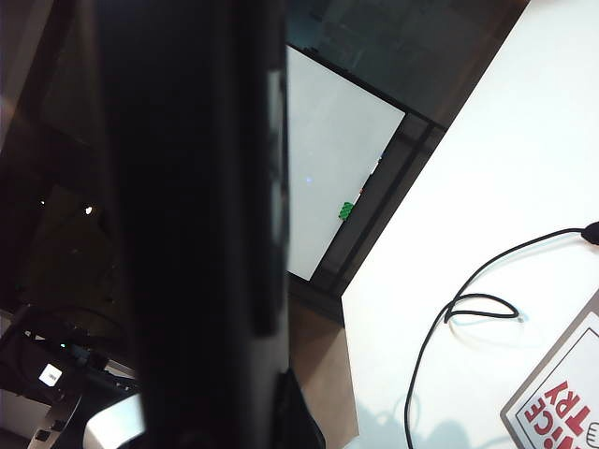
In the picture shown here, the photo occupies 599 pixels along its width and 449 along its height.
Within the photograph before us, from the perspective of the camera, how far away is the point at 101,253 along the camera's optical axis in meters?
2.88

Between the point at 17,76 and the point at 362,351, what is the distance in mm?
2770

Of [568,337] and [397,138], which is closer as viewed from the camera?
[568,337]

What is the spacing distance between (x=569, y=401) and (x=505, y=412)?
2.10 inches

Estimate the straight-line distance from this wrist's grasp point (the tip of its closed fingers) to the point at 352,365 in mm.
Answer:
567

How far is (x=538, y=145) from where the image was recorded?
45.7 centimetres

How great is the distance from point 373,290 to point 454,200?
20.3cm

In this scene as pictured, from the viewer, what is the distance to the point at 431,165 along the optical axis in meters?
0.74

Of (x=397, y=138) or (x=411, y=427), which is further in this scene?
(x=397, y=138)

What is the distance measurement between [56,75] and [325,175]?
1758 millimetres

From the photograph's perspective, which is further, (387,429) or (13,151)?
(13,151)

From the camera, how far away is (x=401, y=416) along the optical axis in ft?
1.46

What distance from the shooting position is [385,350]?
1.814 ft

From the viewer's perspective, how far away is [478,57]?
8.858ft

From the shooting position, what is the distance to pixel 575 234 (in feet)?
1.12

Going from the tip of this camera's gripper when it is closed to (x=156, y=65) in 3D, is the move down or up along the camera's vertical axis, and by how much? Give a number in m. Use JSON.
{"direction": "up", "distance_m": 0.056}

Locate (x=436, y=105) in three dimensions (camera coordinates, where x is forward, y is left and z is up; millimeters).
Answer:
(2722, -840, 752)

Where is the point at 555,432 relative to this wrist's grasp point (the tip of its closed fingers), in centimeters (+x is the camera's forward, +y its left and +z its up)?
(15.2, -15.5, -8.5)

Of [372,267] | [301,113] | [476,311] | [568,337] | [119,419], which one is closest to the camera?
[119,419]

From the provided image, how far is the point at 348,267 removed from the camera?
259.7 cm

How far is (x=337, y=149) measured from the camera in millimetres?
2417

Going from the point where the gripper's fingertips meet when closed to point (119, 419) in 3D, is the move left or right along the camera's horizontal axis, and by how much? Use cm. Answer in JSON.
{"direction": "left", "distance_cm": 6.7}

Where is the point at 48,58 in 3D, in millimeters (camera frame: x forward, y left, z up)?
(2577, 1550, 995)

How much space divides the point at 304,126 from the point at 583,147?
2.07m

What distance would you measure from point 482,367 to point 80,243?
3.00 meters

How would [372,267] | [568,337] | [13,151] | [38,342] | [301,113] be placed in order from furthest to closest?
[13,151] → [301,113] → [372,267] → [38,342] → [568,337]

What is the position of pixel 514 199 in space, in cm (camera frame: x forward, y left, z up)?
(44.8, -21.9, 2.5)
